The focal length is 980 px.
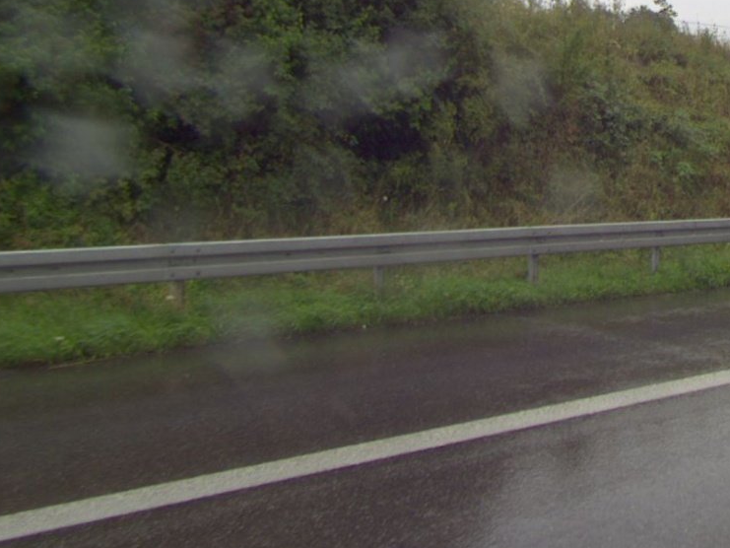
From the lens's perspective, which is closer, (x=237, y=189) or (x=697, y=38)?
(x=237, y=189)

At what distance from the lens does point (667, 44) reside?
21966 mm

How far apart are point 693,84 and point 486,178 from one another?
829 cm

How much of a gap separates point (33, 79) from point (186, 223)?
2365 mm

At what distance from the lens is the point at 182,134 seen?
13.0 metres

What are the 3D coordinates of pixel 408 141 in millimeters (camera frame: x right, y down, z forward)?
(679, -1966, 15209)

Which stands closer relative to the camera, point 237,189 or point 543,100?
point 237,189

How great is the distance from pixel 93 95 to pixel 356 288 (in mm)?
3860

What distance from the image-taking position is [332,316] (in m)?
9.22

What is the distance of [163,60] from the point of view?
12843mm

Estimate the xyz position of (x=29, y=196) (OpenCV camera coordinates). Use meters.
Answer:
(-3.62, -0.87, 11.76)

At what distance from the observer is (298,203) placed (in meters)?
13.5

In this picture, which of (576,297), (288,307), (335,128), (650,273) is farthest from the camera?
(335,128)

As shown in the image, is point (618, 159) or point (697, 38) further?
point (697, 38)

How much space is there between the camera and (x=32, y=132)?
11395 mm

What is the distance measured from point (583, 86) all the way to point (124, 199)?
8691mm

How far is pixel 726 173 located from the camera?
712 inches

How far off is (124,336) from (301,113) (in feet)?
17.3

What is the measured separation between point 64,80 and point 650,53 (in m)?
14.8

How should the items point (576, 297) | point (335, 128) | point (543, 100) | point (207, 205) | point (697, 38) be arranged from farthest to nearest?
point (697, 38) > point (543, 100) > point (335, 128) > point (207, 205) > point (576, 297)

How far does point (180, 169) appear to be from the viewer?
12295 millimetres

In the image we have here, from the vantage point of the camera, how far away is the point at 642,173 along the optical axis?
16.6m

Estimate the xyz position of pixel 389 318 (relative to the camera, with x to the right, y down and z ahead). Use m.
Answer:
(0.26, 0.41, 9.55)
